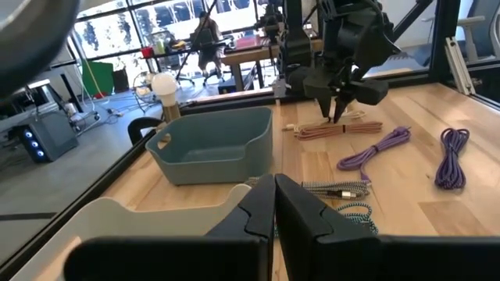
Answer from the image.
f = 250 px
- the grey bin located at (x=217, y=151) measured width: 189 mm
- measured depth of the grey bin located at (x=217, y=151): 522 mm
